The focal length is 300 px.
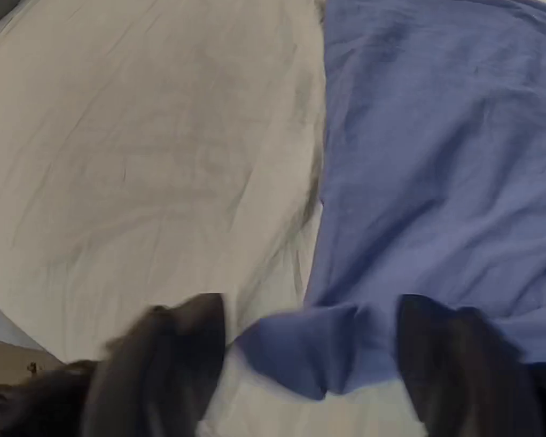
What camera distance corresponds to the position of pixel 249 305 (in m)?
0.182

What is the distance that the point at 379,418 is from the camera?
14.3 cm

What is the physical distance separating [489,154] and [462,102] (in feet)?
0.164

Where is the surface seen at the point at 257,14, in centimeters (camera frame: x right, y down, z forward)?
(-2.4, -22.6, 28.8)

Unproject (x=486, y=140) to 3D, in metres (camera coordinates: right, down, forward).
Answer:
(0.157, -0.053, 0.181)

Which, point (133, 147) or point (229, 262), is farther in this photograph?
point (133, 147)

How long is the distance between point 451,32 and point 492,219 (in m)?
0.209

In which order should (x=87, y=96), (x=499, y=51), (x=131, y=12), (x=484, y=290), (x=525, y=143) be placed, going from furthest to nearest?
(x=131, y=12)
(x=87, y=96)
(x=499, y=51)
(x=525, y=143)
(x=484, y=290)

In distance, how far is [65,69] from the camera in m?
0.330

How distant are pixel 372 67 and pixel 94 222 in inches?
10.50

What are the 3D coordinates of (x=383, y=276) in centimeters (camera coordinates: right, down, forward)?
(6.3, 3.6, 16.8)

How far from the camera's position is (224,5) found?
0.310m

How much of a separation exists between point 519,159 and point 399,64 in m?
0.130

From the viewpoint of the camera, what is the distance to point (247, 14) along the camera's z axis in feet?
0.957

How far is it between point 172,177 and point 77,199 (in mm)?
99

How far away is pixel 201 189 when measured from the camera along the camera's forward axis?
21.6 centimetres

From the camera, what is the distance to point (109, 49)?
0.320 m

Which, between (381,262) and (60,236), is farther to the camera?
(60,236)

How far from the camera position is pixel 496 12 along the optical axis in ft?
0.772

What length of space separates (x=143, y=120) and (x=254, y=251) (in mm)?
164

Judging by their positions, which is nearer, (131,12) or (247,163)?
(247,163)

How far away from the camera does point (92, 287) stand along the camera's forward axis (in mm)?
204

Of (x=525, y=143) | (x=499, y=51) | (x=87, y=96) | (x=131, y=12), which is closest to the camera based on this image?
(x=525, y=143)
